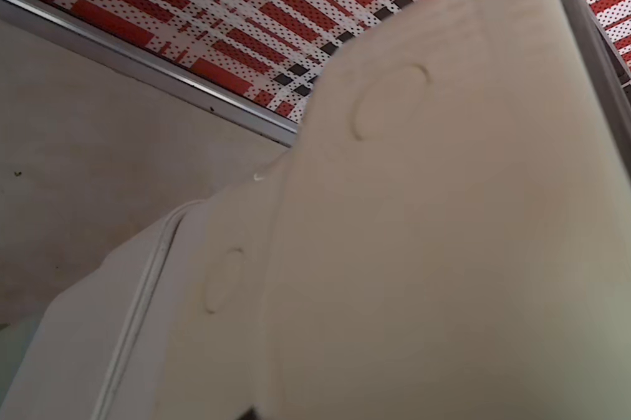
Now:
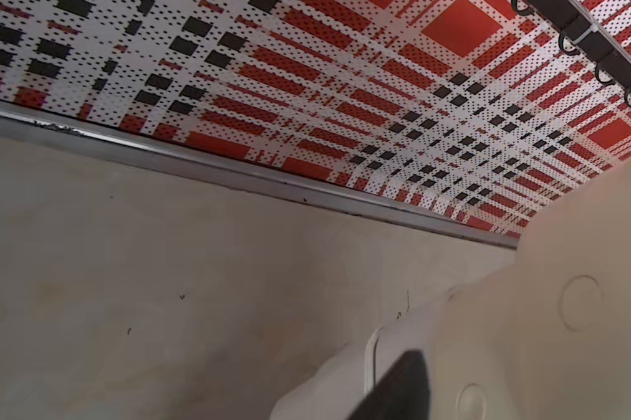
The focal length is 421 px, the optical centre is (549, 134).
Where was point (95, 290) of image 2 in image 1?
out of view
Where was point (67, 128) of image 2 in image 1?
out of view
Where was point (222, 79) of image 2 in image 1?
out of view
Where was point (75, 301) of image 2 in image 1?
out of view
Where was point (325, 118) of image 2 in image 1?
[246, 18]
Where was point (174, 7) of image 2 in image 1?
out of view
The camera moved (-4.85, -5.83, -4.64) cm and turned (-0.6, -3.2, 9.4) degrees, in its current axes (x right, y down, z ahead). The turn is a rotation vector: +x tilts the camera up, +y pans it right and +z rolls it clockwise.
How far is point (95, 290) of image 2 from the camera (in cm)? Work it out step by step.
Same point in image 1: out of view, so can't triangulate
Estimated depth ≈ 39.8 cm
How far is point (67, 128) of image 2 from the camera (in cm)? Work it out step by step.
Same point in image 1: out of view, so can't triangulate
Estimated depth ≈ 45.1 cm
